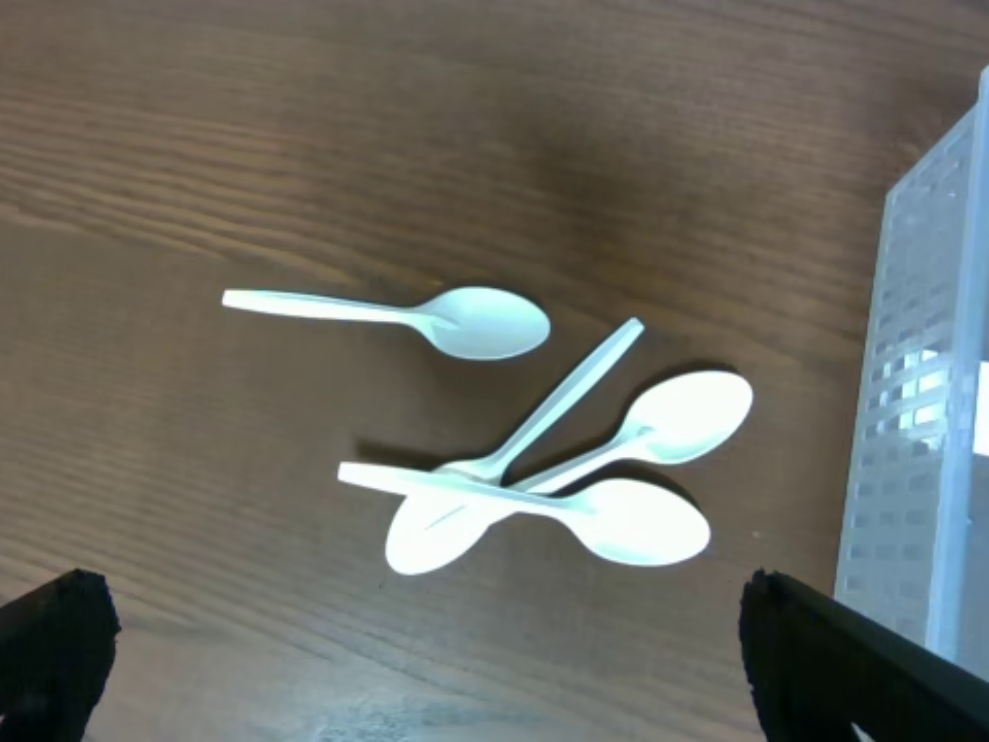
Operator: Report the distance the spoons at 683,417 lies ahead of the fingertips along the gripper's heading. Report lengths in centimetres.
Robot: 20.3
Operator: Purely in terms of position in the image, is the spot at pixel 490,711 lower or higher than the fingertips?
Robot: lower
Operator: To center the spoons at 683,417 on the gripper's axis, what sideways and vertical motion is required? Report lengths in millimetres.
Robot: 125 right / 86 down
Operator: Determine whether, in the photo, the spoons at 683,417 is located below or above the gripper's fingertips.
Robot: above
